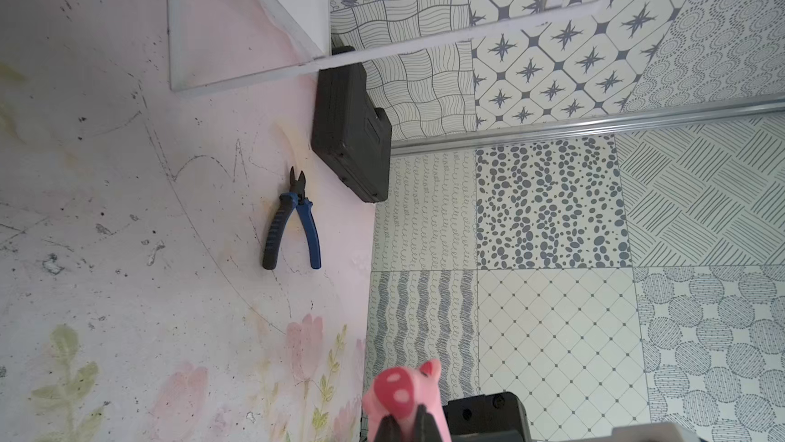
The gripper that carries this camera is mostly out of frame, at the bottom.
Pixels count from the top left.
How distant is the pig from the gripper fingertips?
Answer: 0.014 m
